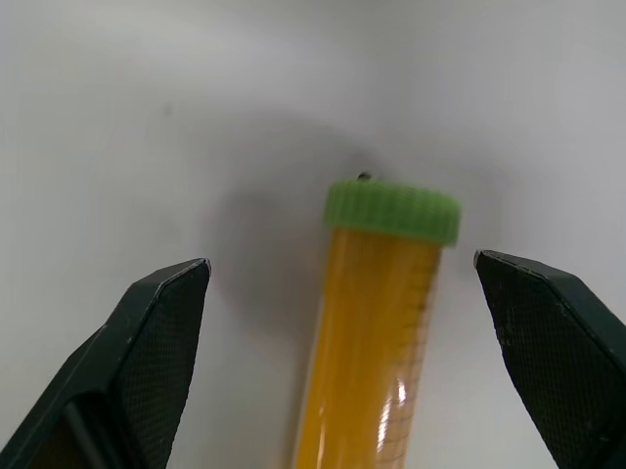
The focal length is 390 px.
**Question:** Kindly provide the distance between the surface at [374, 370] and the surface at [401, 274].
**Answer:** 25 millimeters or so.

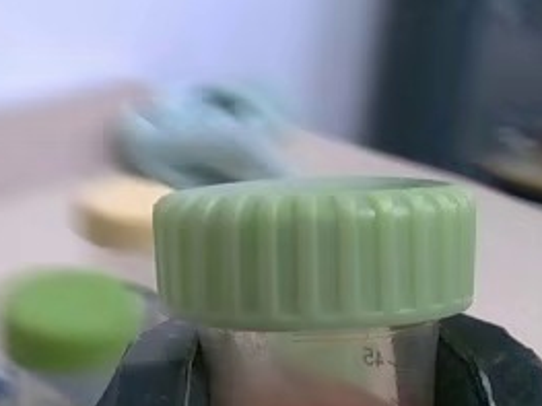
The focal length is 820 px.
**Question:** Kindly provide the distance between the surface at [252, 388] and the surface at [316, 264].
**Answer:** 16 millimeters or so.

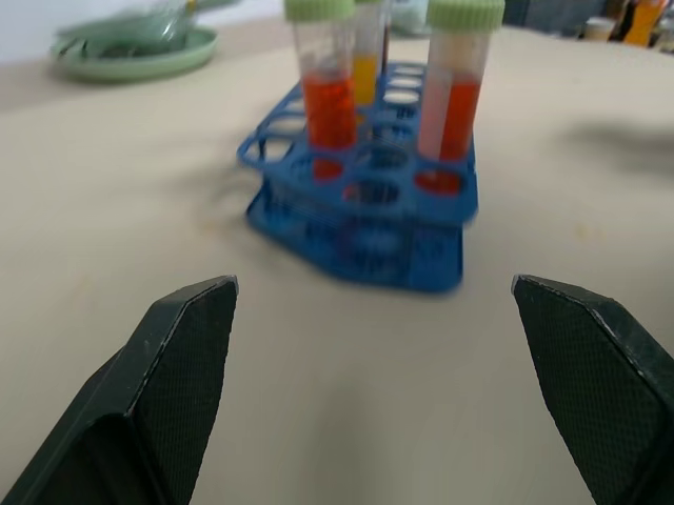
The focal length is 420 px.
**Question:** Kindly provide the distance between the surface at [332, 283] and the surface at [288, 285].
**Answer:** 23 millimeters or so.

